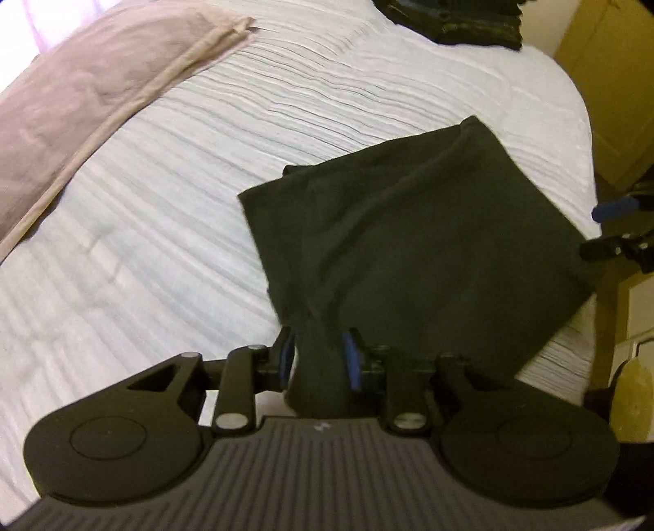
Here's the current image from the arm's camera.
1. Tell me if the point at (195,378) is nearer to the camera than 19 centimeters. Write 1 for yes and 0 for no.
1
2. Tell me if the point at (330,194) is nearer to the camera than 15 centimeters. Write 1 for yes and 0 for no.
0
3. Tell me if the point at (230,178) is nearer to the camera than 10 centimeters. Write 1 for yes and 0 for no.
0
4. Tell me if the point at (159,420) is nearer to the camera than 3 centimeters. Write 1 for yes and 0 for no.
0
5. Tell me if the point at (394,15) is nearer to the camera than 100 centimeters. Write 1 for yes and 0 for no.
1
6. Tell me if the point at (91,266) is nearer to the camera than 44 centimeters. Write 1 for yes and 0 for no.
1
